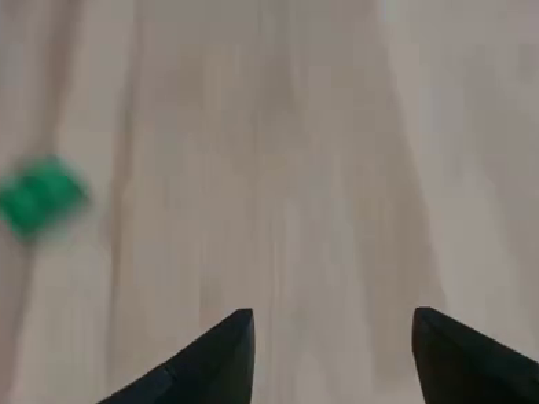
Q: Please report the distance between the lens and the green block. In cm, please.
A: About 24.1 centimeters.
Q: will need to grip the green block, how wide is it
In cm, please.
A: About 4.1 centimeters.
